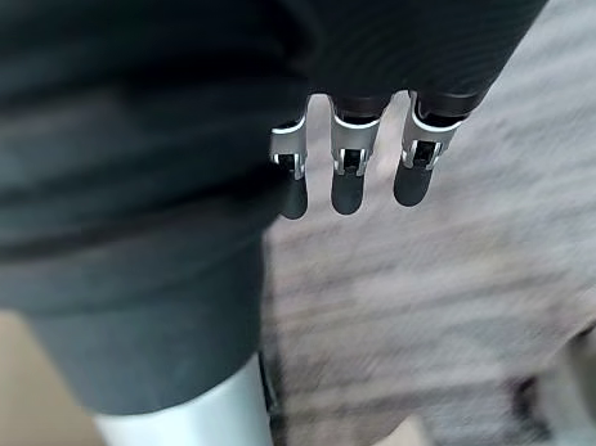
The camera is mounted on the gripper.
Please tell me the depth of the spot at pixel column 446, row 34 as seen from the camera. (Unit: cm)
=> 7cm
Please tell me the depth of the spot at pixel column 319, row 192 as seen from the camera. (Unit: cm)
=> 59cm
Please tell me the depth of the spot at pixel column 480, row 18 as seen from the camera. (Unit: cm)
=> 6cm
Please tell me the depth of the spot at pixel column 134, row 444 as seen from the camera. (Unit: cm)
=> 6cm
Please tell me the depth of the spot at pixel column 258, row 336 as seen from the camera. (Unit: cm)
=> 7cm
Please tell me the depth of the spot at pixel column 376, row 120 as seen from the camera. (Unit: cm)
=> 15cm
